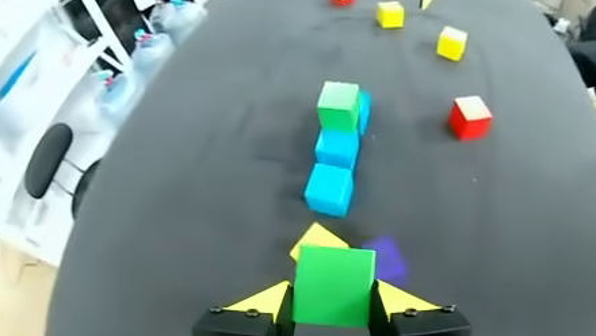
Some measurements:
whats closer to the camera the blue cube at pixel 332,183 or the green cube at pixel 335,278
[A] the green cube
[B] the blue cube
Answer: A
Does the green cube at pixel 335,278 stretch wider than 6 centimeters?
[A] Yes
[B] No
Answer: B
